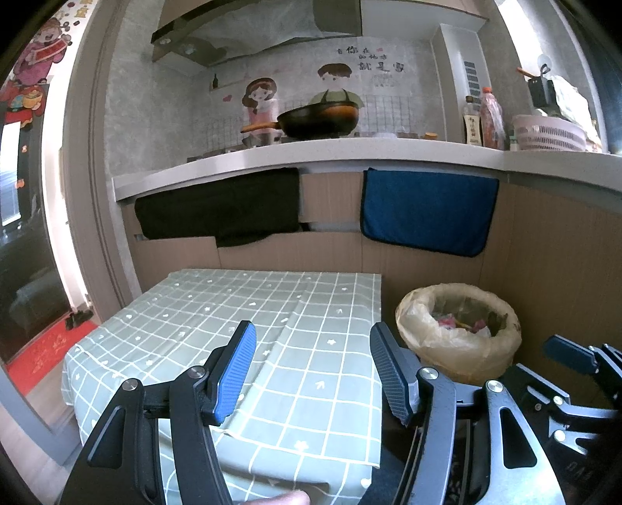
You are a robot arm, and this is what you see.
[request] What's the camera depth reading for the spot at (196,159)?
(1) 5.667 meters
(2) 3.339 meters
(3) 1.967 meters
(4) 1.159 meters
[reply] (4)
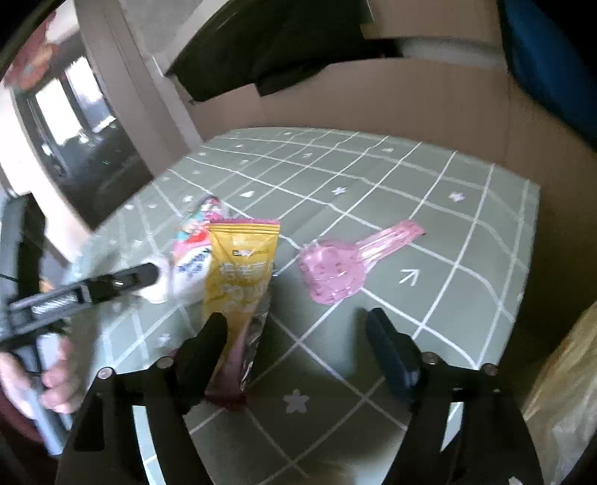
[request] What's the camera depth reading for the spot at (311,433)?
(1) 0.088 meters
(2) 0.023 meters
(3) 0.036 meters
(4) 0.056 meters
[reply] (1)
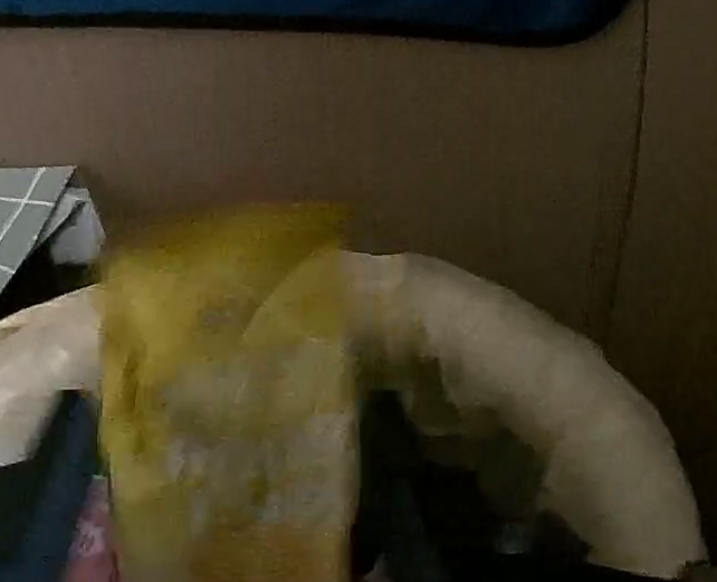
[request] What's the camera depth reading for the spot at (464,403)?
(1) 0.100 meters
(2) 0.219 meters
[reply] (2)
